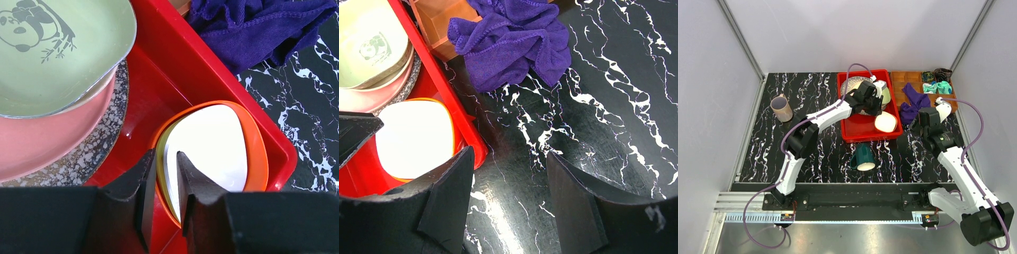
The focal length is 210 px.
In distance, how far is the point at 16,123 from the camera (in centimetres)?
16.4

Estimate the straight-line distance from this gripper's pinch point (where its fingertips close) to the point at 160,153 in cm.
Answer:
0.6

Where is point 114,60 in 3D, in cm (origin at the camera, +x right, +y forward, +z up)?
(-4.5, 16.8, 5.6)

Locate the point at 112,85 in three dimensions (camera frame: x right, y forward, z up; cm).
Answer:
(-5.6, 19.8, 4.2)

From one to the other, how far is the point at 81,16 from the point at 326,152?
0.388 meters

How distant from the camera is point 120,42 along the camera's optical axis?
0.578ft

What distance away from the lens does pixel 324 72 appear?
325 mm

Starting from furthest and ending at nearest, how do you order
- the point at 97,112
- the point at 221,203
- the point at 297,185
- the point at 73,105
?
the point at 297,185 > the point at 97,112 > the point at 73,105 > the point at 221,203

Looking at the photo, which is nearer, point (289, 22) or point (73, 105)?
point (73, 105)

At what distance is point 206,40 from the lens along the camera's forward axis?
228 mm

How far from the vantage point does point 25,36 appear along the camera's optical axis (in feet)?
0.561

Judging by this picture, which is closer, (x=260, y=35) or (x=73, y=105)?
(x=73, y=105)

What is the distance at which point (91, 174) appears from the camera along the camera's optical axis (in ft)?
0.598

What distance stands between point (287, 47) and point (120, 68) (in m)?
0.212

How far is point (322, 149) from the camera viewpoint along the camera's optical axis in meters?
0.326

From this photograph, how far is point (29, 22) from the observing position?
0.173 meters

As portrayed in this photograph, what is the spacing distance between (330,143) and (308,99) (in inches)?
3.33

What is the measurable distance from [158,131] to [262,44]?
0.154m

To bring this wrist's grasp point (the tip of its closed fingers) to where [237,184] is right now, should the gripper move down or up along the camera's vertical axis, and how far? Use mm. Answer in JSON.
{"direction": "down", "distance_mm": 34}

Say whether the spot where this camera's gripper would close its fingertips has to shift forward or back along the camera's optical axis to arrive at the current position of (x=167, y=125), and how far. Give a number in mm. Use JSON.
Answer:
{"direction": "forward", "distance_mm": 20}

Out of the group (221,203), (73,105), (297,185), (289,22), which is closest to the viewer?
(221,203)

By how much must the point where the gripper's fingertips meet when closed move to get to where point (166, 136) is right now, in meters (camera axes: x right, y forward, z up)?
(-0.001, 0.008, 0.014)

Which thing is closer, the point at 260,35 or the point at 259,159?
the point at 259,159

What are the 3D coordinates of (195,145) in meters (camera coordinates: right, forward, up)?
(0.021, 0.173, -0.014)

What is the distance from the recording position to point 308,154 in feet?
1.041

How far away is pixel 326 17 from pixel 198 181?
244 millimetres

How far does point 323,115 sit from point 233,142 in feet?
0.755
